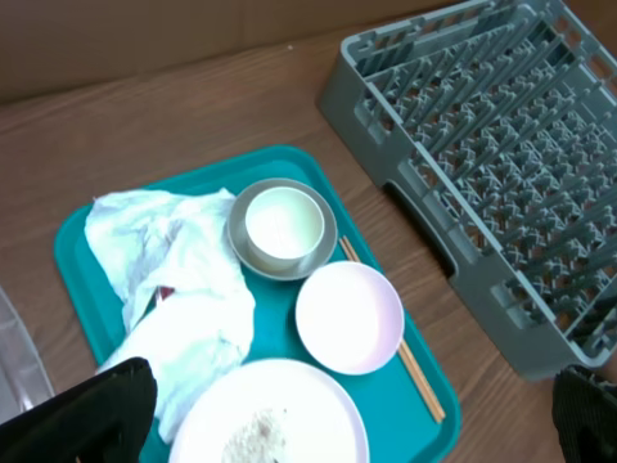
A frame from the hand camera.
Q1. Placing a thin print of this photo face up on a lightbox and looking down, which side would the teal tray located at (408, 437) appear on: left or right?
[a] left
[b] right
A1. b

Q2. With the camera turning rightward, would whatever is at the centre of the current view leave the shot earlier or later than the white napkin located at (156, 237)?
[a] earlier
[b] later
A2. b

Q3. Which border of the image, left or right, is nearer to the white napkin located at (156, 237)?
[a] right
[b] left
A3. b

